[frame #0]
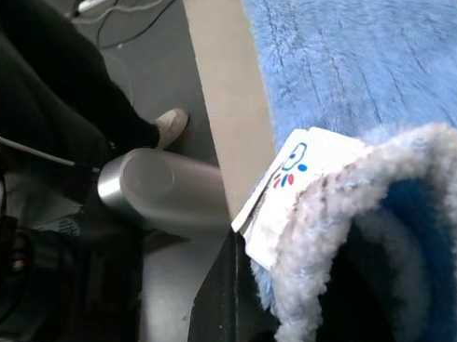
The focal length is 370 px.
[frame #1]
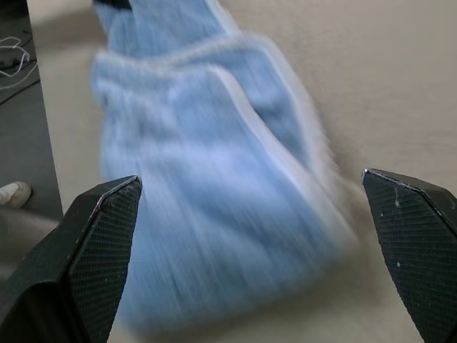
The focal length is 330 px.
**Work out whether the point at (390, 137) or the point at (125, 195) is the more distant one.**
The point at (390, 137) sits farther back.

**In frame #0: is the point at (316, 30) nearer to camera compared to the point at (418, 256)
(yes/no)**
No

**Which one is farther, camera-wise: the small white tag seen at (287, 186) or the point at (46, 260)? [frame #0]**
Farther: the point at (46, 260)

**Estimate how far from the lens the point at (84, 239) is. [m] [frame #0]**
About 0.335 m.

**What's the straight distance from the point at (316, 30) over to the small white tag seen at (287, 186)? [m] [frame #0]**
It's about 0.140 m.

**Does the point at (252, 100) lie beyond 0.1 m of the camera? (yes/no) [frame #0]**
Yes

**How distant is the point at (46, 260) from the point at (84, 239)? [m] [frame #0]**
roughly 0.043 m

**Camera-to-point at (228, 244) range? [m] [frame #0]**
Close to 0.070 m.

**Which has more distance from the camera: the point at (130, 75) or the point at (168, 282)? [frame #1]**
My answer is the point at (130, 75).

